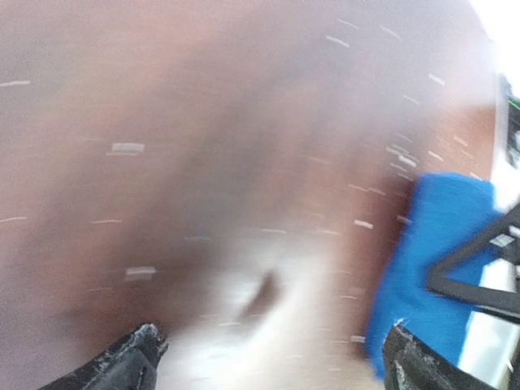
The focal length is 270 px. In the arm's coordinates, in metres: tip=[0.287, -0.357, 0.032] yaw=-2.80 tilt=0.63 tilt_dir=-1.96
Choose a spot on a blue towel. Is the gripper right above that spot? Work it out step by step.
Blue towel: pixel (452, 203)
Spot straight below the gripper: (245, 321)
Error right in the image ≈ 0.131 m
Error up in the image ≈ 0.054 m
Image right, in the arm's axes = (cos(yaw), sin(yaw)) = (cos(-2.80), sin(-2.80)) = (-0.942, -0.335)
Image up, in the arm's axes = (-sin(yaw), cos(yaw)) = (0.335, -0.942)
Move = error right · image right + error up · image up = 0.131 · (-0.942, -0.335) + 0.054 · (0.335, -0.942) = (-0.105, -0.095) m
Goal = tip + move = (0.287, -0.357) + (-0.105, -0.095) = (0.182, -0.452) m
Distance to move = √((-0.105)² + (-0.095)²) = 0.142 m
Lined up (within 0.02 m)? 0.142 ≥ 0.02, so no
